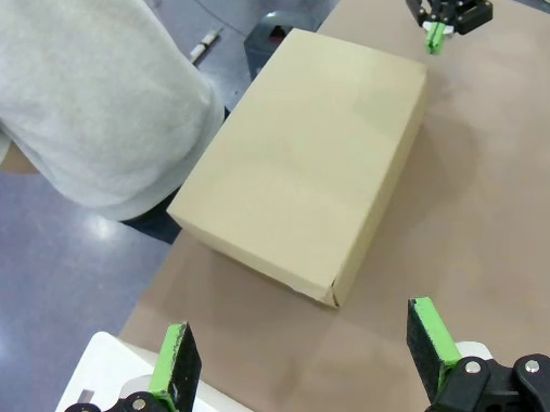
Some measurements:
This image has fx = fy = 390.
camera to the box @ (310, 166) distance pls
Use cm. About 46.3 cm.
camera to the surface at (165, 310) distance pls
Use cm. About 55.8 cm.
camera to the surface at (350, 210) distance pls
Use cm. About 42.9 cm.
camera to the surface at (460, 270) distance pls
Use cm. About 48.6 cm.
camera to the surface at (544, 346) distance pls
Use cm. About 41.4 cm.
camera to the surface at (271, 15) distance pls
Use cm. About 149.4 cm.
